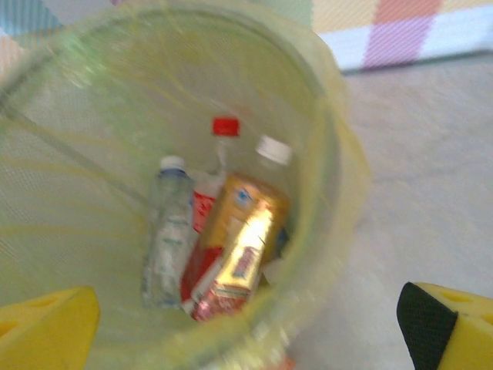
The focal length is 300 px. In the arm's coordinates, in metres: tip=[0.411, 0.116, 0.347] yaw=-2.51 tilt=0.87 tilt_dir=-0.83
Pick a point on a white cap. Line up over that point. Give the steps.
White cap: at (273, 149)
Where the gripper would land: (264, 306)
Error right in the image ≈ 0.005 m
Error up in the image ≈ 0.130 m
Image right, in the arm's axes = (cos(yaw), sin(yaw)) = (cos(-2.51), sin(-2.51)) = (-0.807, -0.590)
Image up, in the arm's axes = (-sin(yaw), cos(yaw)) = (0.590, -0.807)
Move = error right × image right + error up × image up = 0.005 × (-0.807, -0.590) + 0.130 × (0.590, -0.807) = (0.073, -0.108) m
Target = tip + move = (0.411, 0.116) + (0.073, -0.108) = (0.484, 0.008) m
Length of the move = √(0.073² + (-0.108)²) = 0.130 m
Lined up to begin with (within 0.02 m)? 0.130 ≥ 0.02, so no
